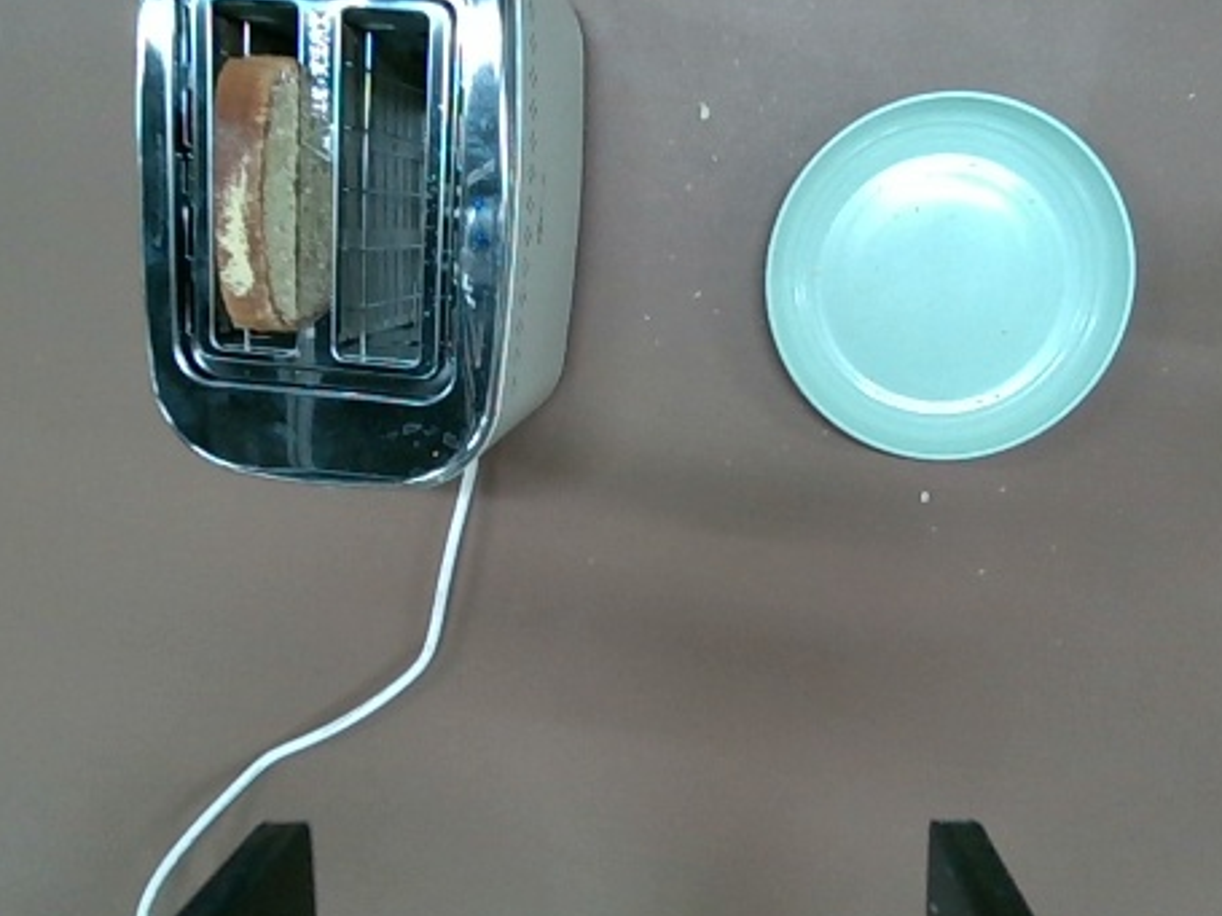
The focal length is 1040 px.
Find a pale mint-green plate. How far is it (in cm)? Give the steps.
Position in the image: (954, 248)
Edge pixels: (818, 407), (1082, 143)
Span in the image = sqrt((1082 - 818)^2 + (407 - 143)^2) = 373 px
True span ≈ 19.7 cm
Distance = focal length * true span / span in the image = 1040 * 19.7 / 373 = 54.9 cm
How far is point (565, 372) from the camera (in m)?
0.611
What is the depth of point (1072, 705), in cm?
63.7
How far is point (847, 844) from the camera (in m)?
0.666
